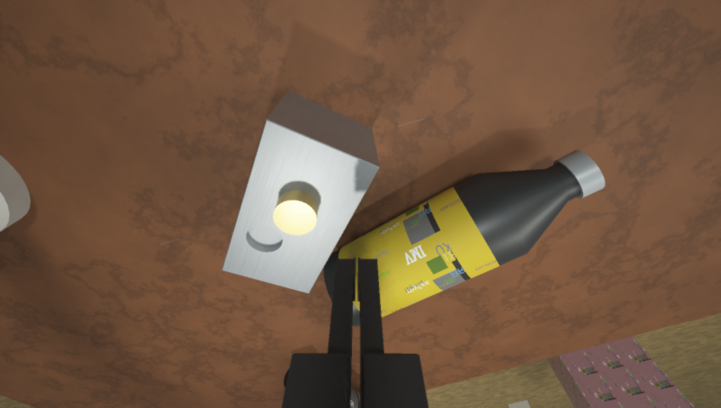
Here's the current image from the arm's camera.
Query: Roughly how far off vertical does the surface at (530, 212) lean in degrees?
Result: 54
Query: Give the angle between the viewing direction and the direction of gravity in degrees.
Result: 34
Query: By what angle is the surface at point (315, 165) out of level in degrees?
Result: 0
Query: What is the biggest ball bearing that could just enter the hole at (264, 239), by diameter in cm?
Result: 2.2
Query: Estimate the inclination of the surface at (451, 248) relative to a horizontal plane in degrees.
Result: 32
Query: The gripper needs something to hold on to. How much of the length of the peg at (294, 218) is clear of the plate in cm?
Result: 1.1
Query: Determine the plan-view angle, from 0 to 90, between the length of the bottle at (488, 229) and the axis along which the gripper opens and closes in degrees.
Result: 35
